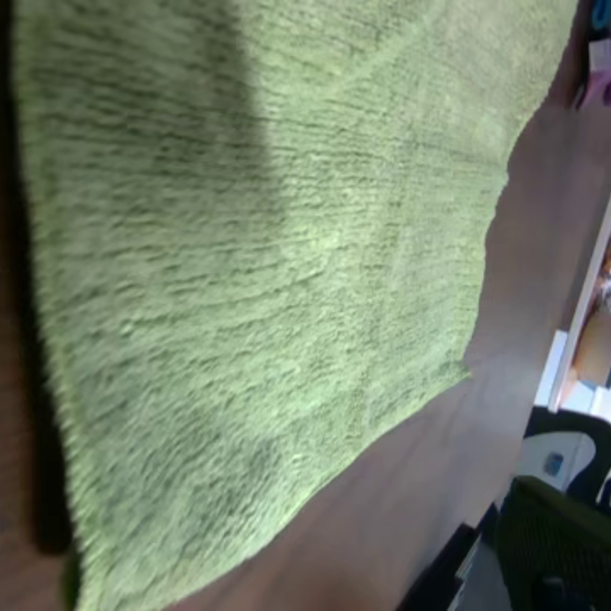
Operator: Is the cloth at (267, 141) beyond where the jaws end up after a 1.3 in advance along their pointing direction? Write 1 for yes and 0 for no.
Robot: 1
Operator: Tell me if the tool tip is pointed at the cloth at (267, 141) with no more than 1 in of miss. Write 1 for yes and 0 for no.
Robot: 0
